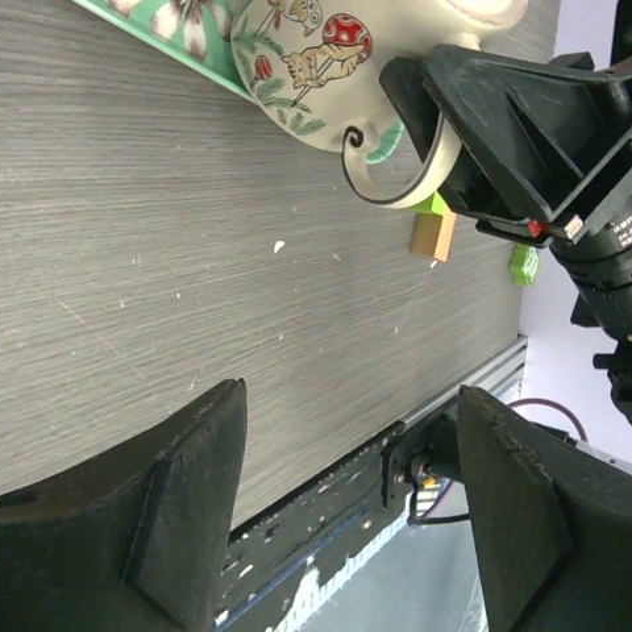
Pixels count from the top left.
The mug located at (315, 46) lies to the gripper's left.
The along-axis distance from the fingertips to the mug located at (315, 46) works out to 6.4 inches.
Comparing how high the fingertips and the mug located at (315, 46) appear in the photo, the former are lower.
